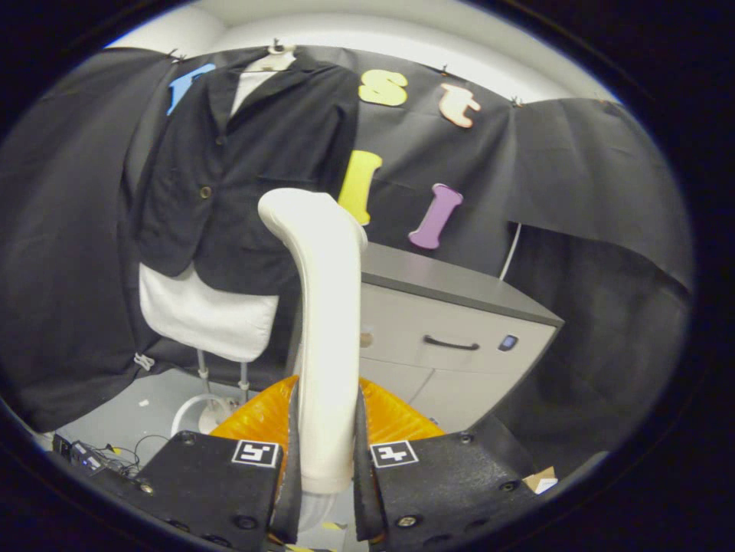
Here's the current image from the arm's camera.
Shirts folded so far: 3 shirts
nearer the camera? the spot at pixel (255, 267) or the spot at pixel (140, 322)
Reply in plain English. The spot at pixel (255, 267) sits closer.
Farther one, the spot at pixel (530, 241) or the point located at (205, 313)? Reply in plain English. The spot at pixel (530, 241), I'd say.
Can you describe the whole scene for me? A gripper with black and orange parts is holding a long white object in front of a dark jacket on display. Behind it are black curtains with colourful letters on them, and a grey cabinet stands to the right. Some cables lie on the floor at the lower left.
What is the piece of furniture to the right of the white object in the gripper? It is a grey cabinet with a dark handle.
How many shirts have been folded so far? 3 shirts
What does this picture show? It shows a gripper holding a long, curved white object in front of a dark jacket, a grey cabinet and black curtains with colourful letters.
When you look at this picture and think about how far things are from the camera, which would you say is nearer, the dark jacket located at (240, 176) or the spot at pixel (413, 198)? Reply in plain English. Pretty sure it's the dark jacket located at (240, 176).
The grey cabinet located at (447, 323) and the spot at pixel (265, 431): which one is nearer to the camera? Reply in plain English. The spot at pixel (265, 431) is closer to the camera.
